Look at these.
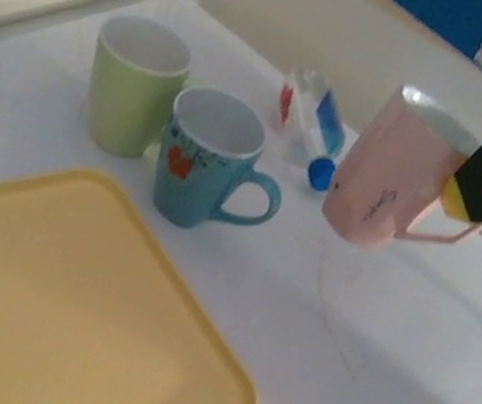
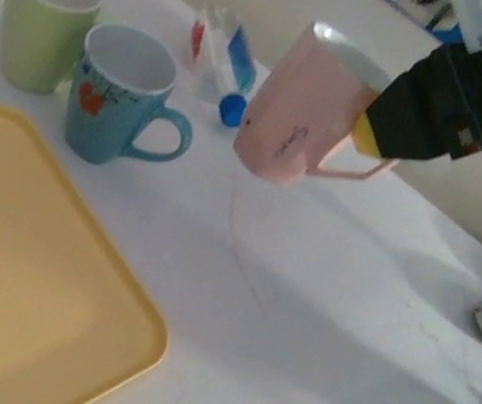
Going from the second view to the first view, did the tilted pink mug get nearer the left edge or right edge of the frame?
right edge
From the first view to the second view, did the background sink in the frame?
no
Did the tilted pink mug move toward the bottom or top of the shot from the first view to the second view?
top
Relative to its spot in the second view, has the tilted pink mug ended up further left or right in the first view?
right
